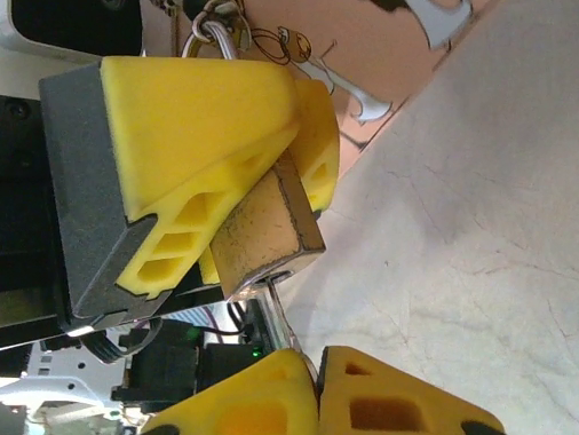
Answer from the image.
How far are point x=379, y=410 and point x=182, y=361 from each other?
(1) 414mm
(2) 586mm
(1)
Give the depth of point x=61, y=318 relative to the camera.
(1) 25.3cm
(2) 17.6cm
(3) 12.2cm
(3)
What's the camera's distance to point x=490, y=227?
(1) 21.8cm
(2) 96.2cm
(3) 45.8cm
(1)
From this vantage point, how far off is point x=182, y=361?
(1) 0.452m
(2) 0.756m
(1)
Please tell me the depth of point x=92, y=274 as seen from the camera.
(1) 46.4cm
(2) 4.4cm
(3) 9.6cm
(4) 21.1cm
(3)
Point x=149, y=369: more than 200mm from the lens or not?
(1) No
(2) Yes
(2)
